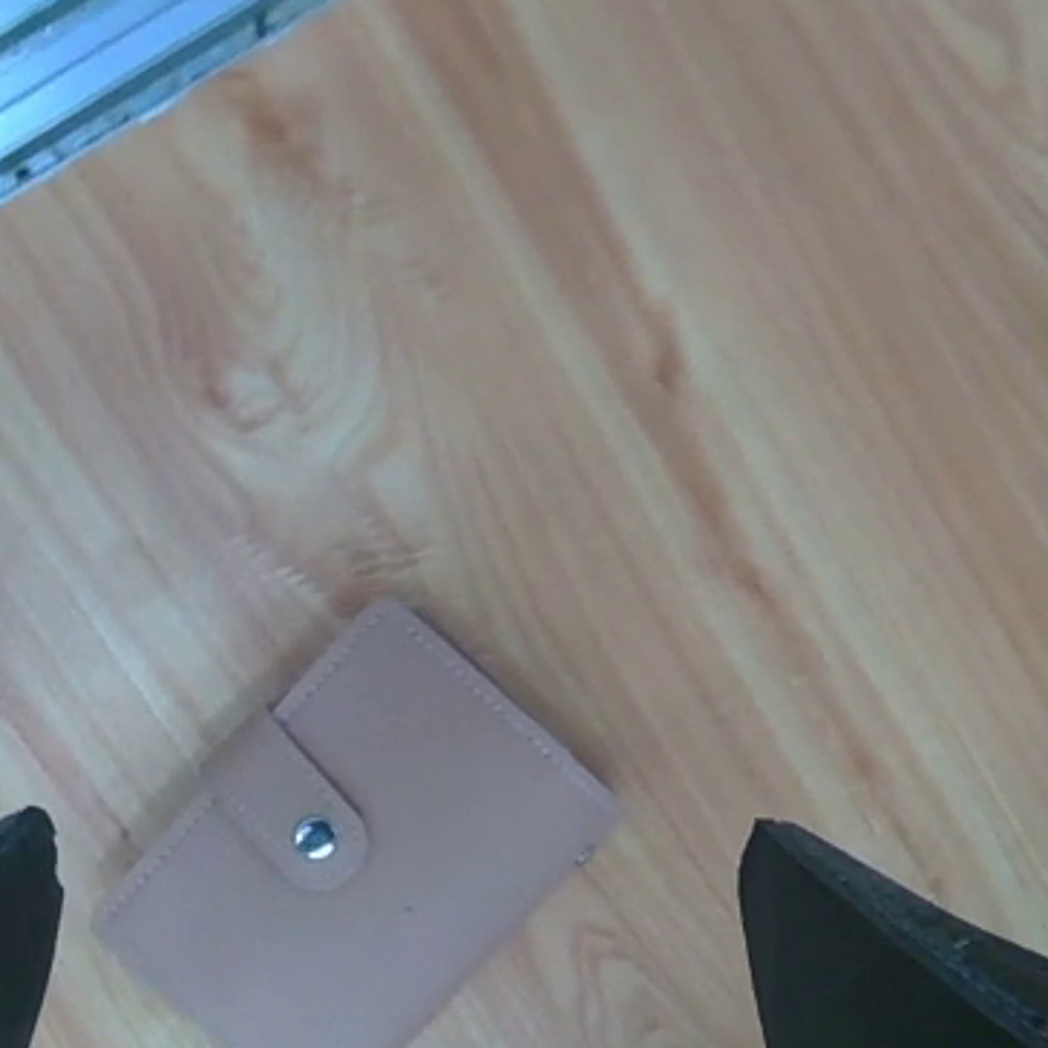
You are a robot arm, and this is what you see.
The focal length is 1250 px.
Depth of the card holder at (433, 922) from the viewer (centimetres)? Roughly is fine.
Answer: Approximately 30 centimetres
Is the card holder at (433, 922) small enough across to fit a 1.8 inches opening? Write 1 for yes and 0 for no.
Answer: 0
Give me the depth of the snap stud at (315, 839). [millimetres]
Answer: Approximately 286 millimetres
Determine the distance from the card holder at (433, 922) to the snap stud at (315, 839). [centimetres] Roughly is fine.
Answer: Approximately 4 centimetres
